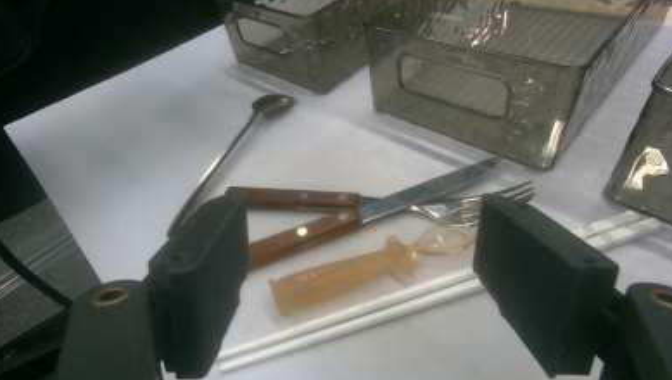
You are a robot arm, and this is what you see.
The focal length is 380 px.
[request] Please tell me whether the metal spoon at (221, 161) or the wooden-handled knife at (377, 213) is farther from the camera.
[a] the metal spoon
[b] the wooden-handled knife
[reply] a
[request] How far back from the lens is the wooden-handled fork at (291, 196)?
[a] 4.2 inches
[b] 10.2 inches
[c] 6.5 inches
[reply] b
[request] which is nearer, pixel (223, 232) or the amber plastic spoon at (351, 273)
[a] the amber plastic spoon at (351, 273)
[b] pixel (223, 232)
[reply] b
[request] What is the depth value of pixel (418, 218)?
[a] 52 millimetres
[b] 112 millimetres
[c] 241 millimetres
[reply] c
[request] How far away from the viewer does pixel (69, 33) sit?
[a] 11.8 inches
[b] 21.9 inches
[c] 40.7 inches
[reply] c
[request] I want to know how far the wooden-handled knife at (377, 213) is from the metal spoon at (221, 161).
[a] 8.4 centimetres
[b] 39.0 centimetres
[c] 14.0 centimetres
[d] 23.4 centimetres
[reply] c
